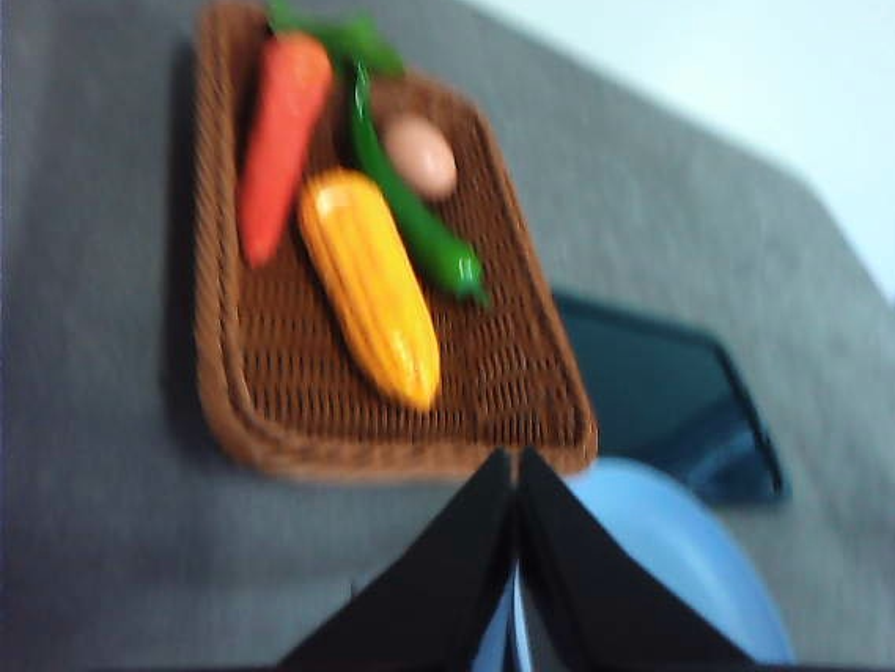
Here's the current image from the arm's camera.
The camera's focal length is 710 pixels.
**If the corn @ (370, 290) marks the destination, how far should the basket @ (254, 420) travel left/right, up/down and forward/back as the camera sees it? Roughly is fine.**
Right: 0.02 metres, up: 0.05 metres and forward: 0.09 metres.

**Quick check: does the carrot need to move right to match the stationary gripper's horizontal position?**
Yep.

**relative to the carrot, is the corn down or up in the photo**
Down.

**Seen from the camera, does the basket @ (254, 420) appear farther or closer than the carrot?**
Closer.

